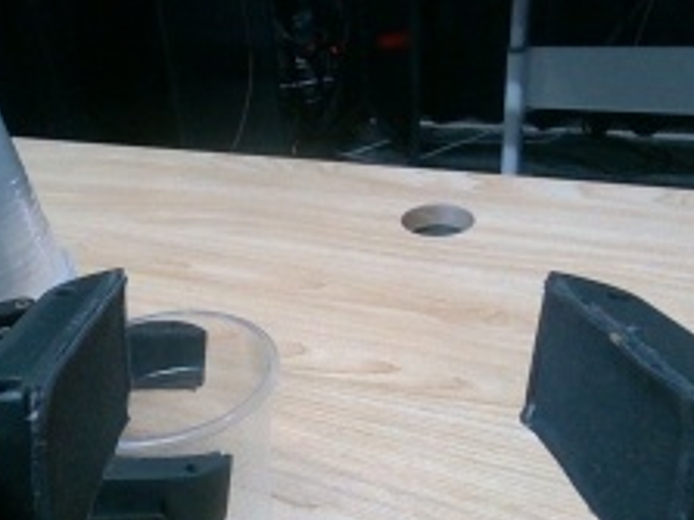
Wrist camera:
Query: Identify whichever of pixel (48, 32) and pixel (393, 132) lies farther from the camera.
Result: Pixel (393, 132)
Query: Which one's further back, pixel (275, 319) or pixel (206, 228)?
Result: Pixel (206, 228)
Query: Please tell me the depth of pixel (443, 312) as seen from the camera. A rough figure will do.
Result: About 39 cm
